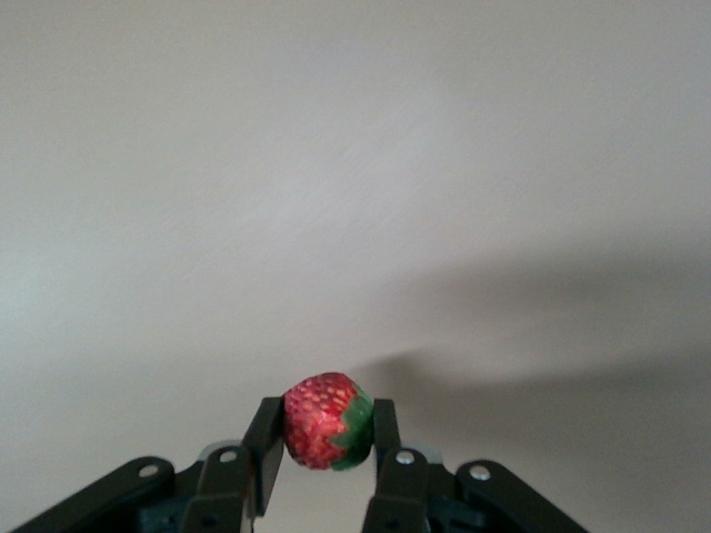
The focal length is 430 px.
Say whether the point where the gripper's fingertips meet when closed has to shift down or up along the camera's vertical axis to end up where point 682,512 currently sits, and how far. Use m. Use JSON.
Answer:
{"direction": "down", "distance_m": 0.046}

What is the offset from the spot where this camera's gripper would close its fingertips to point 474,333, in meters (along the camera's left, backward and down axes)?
(-0.065, -0.035, -0.029)

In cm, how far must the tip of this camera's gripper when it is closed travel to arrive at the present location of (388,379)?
5.3

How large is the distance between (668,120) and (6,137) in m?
0.342

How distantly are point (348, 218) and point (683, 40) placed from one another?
0.155 metres

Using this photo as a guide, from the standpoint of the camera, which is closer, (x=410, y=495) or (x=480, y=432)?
(x=410, y=495)

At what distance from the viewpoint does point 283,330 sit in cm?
22.0

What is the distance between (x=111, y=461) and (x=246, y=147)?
0.662 feet

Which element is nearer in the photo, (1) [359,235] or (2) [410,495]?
(2) [410,495]

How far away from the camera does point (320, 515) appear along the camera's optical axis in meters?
0.224

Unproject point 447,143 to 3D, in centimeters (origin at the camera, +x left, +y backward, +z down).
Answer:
(-4.0, -19.5, -5.6)

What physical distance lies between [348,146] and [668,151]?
13.6 centimetres

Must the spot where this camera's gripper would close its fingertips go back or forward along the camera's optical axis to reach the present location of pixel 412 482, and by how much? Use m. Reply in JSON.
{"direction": "back", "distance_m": 0.057}

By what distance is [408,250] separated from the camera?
0.203 m

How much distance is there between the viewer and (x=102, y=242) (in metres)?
0.241

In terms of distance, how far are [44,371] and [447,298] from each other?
0.244 metres

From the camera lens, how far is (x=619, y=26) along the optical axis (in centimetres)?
17.5

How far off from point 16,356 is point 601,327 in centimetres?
32.8

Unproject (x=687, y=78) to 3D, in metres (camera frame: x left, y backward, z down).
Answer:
(-0.132, -0.171, -0.076)

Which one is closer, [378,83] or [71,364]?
[378,83]

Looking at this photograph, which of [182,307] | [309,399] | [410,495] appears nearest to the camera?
[410,495]

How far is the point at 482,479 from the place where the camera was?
106 millimetres

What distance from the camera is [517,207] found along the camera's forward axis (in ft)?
0.624

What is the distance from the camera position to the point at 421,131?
7.74 inches

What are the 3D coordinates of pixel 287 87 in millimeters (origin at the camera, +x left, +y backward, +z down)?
(35, -209, -89)

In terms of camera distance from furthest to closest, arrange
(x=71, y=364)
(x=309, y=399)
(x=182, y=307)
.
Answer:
(x=71, y=364) → (x=182, y=307) → (x=309, y=399)

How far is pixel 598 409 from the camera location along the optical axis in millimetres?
189
